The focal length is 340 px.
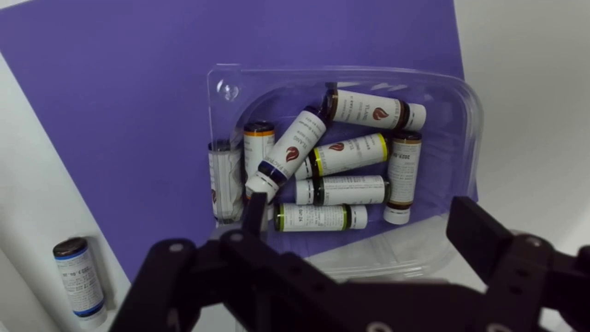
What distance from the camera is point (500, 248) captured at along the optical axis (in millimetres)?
123

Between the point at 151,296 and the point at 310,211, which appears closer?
the point at 151,296

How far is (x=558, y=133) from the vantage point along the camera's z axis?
30.6 centimetres

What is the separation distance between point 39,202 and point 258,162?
0.594ft

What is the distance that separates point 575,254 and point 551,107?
0.164 metres

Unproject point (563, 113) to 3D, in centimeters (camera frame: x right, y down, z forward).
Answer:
(23.6, -4.8, 30.0)

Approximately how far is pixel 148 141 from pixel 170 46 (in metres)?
0.074

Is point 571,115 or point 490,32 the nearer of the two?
point 490,32

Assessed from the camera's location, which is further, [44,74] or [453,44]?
[453,44]

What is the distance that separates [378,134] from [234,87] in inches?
4.64

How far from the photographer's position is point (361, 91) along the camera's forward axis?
0.859ft

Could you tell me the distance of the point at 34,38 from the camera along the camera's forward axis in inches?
9.22

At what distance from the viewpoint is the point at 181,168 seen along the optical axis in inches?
10.77

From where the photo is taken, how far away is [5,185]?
0.867ft

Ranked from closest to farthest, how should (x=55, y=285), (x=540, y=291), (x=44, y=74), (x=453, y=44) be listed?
(x=540, y=291) < (x=44, y=74) < (x=453, y=44) < (x=55, y=285)

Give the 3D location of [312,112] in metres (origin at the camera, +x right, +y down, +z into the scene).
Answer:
(0.012, -0.041, 0.251)

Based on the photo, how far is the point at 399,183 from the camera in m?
0.275

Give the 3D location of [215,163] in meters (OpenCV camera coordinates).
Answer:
(-0.061, -0.003, 0.253)

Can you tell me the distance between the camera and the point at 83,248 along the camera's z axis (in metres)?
0.271

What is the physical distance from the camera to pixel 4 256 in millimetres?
278

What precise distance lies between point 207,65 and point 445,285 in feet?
0.721

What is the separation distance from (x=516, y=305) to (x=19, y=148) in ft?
1.049

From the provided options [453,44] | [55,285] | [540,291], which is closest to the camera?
[540,291]
